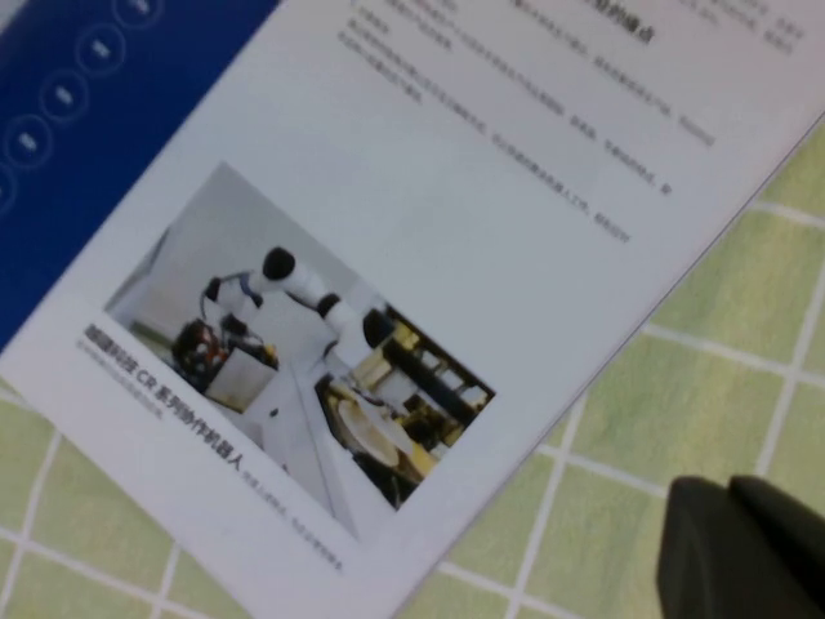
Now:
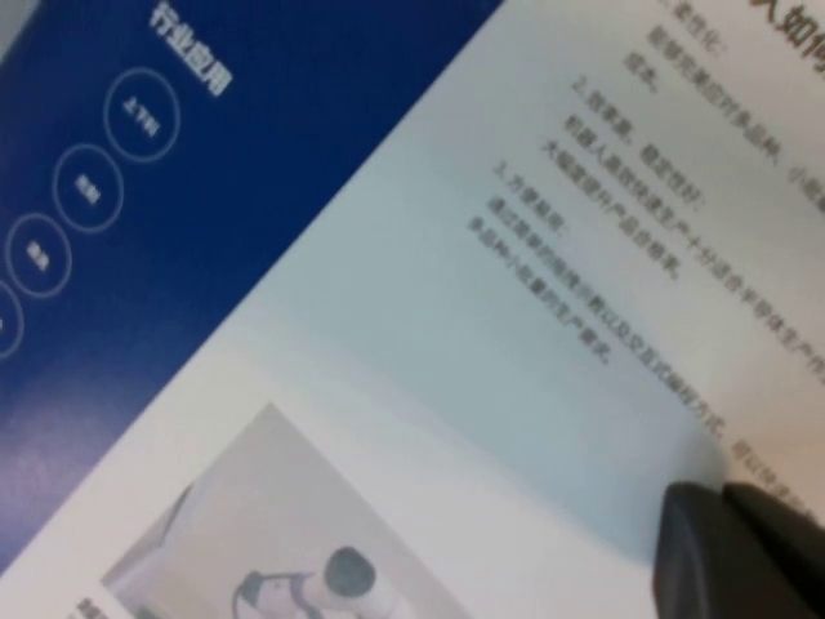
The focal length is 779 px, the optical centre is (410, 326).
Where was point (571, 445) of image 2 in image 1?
[406, 155]
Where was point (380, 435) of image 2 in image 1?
[293, 171]
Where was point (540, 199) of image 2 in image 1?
[375, 17]
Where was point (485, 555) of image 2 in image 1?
[362, 233]
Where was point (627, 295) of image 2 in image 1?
[427, 64]
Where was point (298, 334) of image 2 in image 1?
[238, 117]
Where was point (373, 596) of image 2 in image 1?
[294, 275]
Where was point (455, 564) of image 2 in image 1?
[345, 243]
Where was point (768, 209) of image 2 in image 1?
[492, 8]
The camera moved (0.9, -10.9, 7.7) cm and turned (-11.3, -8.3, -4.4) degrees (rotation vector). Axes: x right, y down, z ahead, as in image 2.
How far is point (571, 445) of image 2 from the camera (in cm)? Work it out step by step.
Match in image 1: (406, 155)
Lens distortion: small
Corrected for the turn = (406, 155) rotated by (11.3, 8.3, 4.4) degrees = (544, -14)
Parallax in y = -14 - 445 = -459 px
Pixels from centre = -14 - 326 = -340 px
Depth = (focal length * move down - pixels from centre * move ahead) / parallax = (779 * (-10.9) - (-340) * 7.7) / (-459) = (-8491.1 - (-2618)) / (-459) = -5873.1 / (-459) = 12.8 cm
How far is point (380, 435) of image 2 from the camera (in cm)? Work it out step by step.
Match in image 1: (293, 171)
Lens distortion: small
Corrected for the turn = (293, 171) rotated by (11.3, 8.3, 4.4) degrees = (422, 0)
Parallax in y = 0 - 435 = -435 px
Pixels from centre = 0 - 326 = -326 px
Depth = (focal length * move down - pixels from centre * move ahead) / parallax = (779 * (-10.9) - (-326) * 7.7) / (-435) = (-8491.1 - (-2510.2)) / (-435) = -5980.9 / (-435) = 13.7 cm
